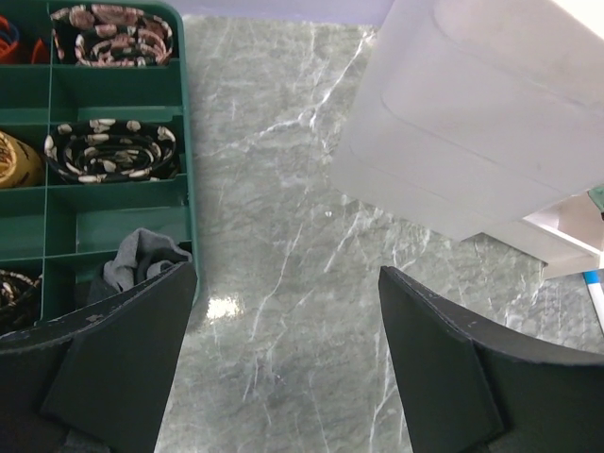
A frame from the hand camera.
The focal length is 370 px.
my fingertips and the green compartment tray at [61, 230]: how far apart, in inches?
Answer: 10.6
